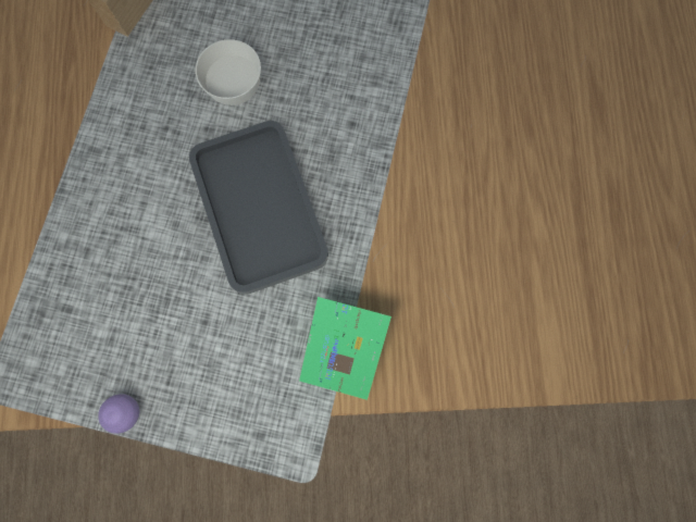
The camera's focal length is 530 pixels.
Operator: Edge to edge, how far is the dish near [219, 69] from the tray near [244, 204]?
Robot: around 3.1 cm
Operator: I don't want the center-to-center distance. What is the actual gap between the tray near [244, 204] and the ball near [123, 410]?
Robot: around 13.3 cm
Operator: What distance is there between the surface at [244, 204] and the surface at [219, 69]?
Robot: around 15.5 cm
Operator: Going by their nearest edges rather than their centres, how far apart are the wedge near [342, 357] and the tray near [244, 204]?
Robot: around 3.3 cm
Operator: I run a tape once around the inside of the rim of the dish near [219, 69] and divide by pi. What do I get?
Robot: around 6.4 cm
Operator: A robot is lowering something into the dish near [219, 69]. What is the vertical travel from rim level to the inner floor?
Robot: around 2.0 cm
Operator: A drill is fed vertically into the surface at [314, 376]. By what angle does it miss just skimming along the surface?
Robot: around 57°
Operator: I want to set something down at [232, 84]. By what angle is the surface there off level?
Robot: around 0°
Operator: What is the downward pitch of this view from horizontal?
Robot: around 78°
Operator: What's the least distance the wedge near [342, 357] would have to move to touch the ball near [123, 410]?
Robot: around 14.6 cm
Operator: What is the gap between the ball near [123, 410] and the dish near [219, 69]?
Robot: around 29.9 cm
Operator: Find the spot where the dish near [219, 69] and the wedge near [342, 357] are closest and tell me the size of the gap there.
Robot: around 22.4 cm
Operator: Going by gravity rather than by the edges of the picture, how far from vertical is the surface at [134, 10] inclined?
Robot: around 0°
